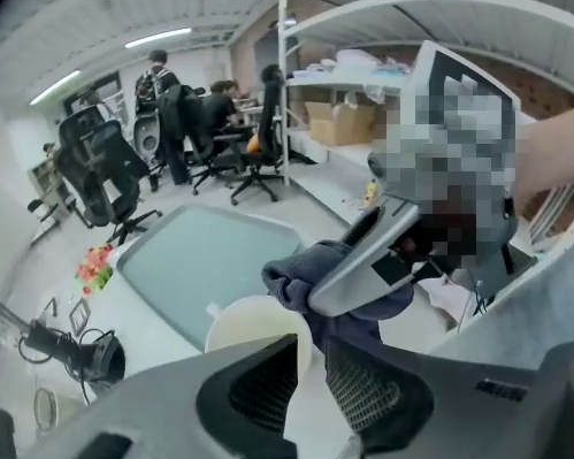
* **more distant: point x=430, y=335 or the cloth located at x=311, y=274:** Point x=430, y=335.
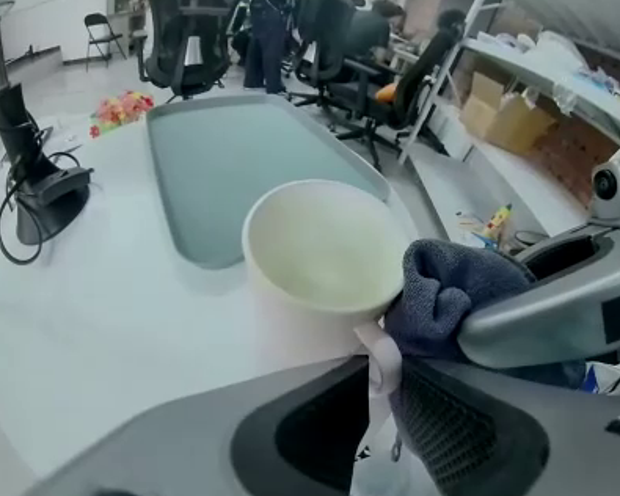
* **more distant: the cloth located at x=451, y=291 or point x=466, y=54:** Point x=466, y=54.
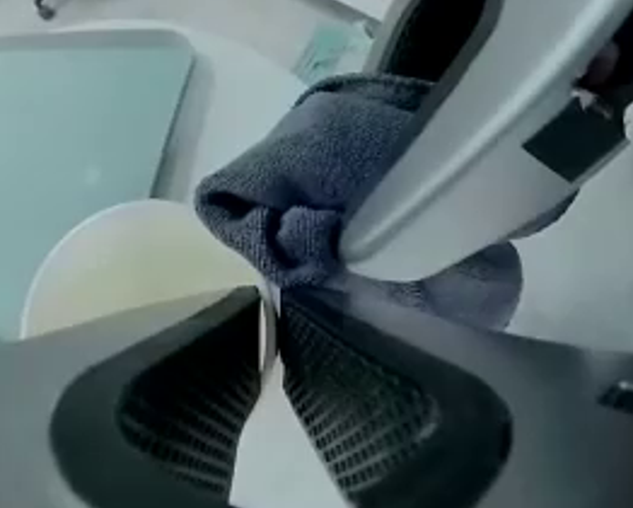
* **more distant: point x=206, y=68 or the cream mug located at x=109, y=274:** Point x=206, y=68.
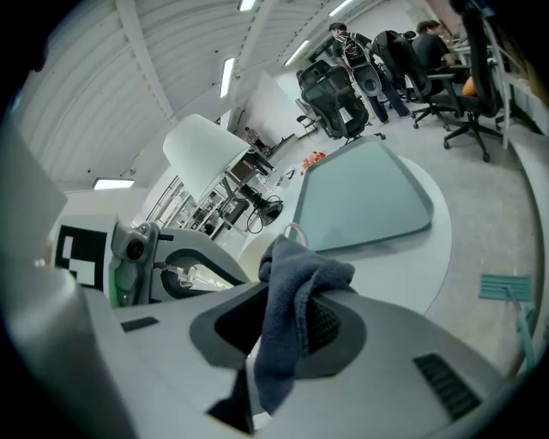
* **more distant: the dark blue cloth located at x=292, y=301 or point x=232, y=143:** Point x=232, y=143.
